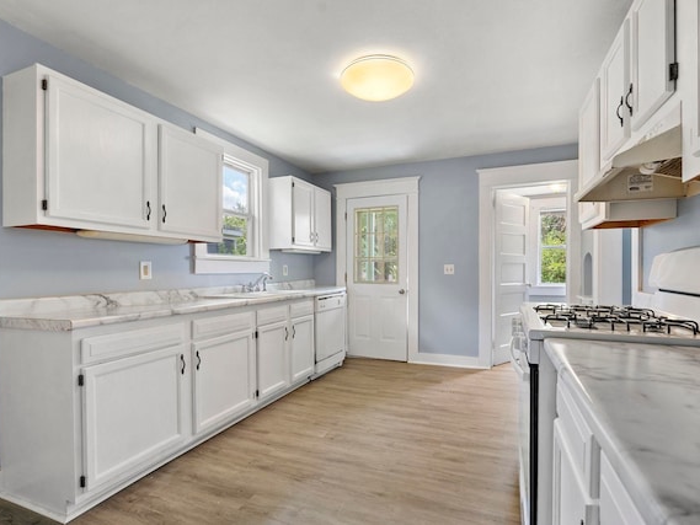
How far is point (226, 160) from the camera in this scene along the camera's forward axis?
334 cm

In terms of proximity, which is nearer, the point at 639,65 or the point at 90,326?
the point at 639,65

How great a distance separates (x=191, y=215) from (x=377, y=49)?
162 cm

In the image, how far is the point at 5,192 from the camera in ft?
6.20

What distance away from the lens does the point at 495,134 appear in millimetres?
3380

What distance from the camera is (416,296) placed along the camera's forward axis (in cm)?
427

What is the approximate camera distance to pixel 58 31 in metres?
1.99

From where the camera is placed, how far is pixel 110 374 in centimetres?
179

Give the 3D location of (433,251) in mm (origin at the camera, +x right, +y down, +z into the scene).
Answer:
(980, -129, 4211)

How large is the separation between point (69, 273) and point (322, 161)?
2798 millimetres

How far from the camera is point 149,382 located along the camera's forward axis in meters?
1.97

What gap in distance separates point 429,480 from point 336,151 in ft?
10.3

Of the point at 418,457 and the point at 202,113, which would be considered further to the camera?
the point at 202,113

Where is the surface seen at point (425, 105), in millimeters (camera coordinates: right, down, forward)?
(583, -1213, 2793)

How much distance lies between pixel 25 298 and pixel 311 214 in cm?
267

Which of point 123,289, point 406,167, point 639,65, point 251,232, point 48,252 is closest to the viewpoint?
point 639,65

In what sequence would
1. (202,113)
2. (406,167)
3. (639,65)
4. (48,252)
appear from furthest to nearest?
(406,167) → (202,113) → (48,252) → (639,65)

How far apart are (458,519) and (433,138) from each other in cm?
303

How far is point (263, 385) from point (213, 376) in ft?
1.80

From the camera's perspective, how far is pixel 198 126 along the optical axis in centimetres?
308

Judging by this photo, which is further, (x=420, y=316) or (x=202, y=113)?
(x=420, y=316)

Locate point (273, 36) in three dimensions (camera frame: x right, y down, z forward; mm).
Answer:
(-407, -1221, 1991)

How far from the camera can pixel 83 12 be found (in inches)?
72.7
